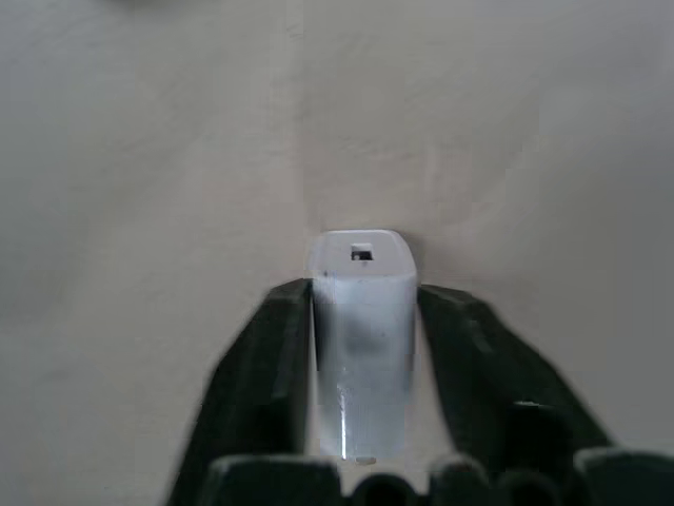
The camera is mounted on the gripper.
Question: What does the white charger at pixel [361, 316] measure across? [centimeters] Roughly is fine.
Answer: approximately 2 centimeters

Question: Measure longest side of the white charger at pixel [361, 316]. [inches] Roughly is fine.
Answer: approximately 2 inches

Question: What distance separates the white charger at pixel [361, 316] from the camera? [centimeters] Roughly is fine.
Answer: approximately 9 centimeters

